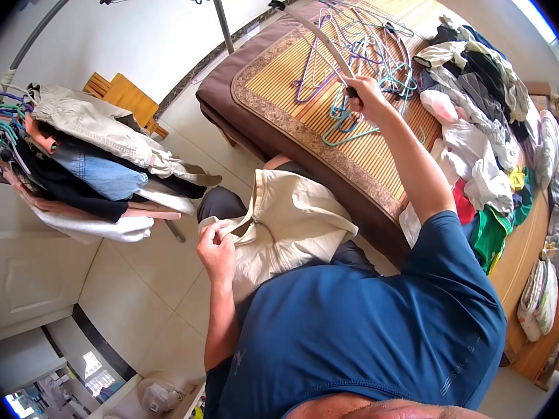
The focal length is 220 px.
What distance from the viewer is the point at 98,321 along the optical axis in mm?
894

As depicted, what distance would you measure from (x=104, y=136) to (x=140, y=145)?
112 millimetres

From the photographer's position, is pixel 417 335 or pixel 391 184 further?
pixel 391 184

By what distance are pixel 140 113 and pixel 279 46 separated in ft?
2.351

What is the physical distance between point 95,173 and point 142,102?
0.706m

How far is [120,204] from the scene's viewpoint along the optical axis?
36.5 cm

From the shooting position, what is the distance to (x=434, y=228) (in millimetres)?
288

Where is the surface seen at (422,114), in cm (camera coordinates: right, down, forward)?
(41.4, -27.6, 47.4)

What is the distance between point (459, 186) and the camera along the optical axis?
401 mm

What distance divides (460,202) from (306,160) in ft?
1.348

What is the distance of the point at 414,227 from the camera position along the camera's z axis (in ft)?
1.426

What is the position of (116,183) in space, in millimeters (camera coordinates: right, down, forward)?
(-320, -53, 329)

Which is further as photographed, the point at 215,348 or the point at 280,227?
the point at 280,227

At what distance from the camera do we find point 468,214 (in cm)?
38.2

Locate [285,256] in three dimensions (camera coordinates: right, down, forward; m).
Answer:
(0.013, 0.099, 0.444)

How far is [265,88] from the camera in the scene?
1.656 feet

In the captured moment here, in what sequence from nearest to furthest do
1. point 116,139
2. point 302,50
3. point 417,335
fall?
1. point 417,335
2. point 116,139
3. point 302,50

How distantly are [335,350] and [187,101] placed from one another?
4.216 feet

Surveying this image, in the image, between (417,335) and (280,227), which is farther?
(280,227)

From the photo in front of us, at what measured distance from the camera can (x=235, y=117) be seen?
0.515 metres

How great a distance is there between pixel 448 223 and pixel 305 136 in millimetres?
367

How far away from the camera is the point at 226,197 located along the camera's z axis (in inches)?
22.98

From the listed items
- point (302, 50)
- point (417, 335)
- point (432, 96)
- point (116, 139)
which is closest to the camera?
point (417, 335)
